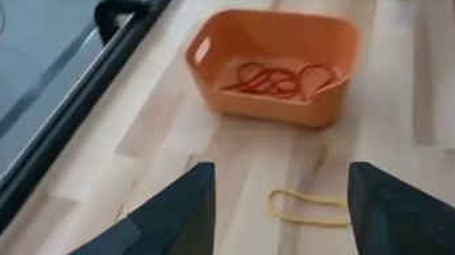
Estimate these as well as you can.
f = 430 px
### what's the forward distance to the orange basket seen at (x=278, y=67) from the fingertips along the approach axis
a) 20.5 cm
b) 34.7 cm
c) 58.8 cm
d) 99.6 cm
b) 34.7 cm

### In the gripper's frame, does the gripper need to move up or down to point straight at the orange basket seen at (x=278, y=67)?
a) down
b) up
a) down

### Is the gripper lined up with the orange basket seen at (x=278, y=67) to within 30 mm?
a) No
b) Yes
a) No

